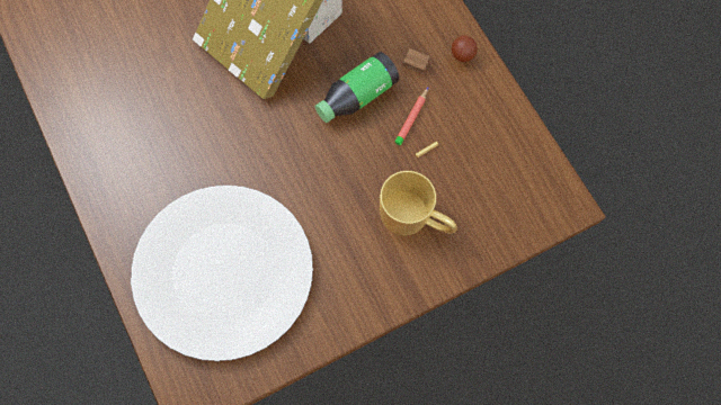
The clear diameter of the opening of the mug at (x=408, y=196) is 7.2cm.
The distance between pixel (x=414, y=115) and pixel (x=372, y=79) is 8.4cm.
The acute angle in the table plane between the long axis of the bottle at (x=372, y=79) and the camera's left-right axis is 39 deg.
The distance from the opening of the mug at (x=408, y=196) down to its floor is 6.6cm.
